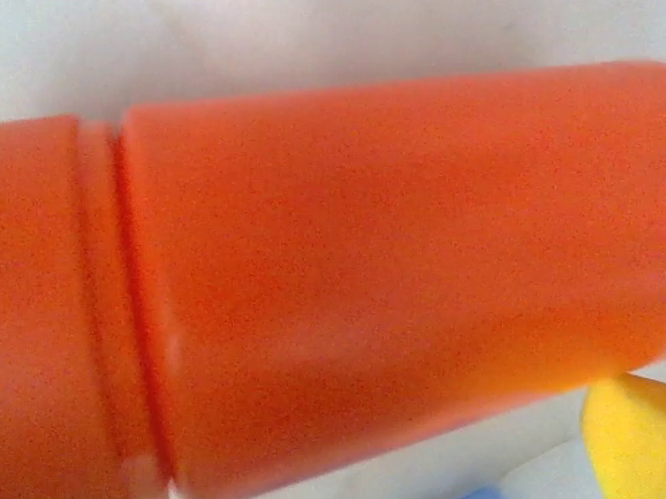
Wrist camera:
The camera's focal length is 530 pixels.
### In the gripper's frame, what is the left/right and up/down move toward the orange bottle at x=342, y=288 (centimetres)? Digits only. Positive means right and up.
[0.2, 3.6]

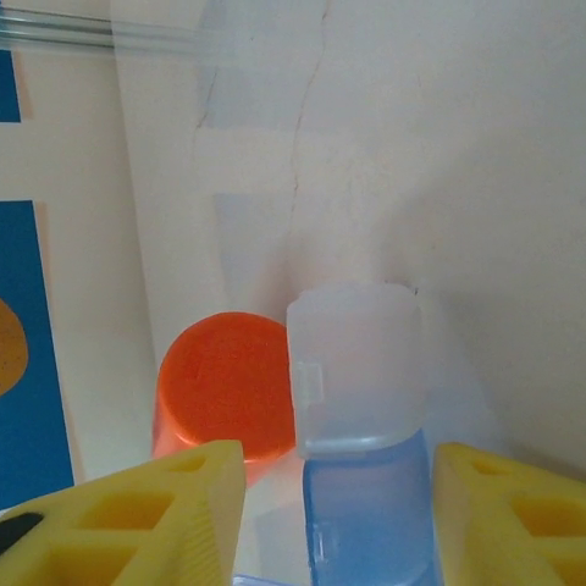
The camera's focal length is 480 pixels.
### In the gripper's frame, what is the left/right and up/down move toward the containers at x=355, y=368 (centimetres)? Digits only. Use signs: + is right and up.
[0.3, 1.7]

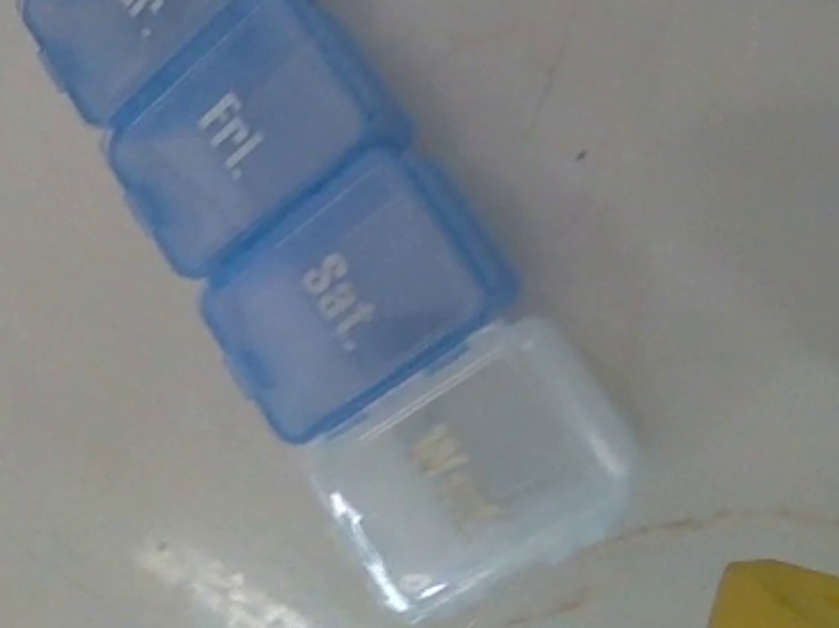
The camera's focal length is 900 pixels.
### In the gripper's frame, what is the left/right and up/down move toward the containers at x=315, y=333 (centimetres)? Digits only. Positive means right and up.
[0.1, 0.9]

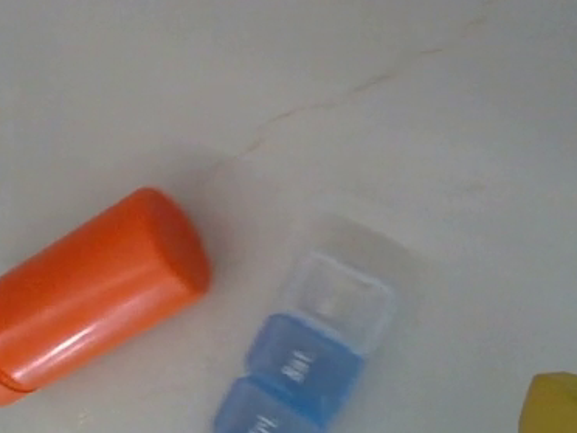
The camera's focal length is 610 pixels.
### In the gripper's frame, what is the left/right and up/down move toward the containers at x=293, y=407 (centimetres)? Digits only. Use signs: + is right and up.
[3.0, -10.9]

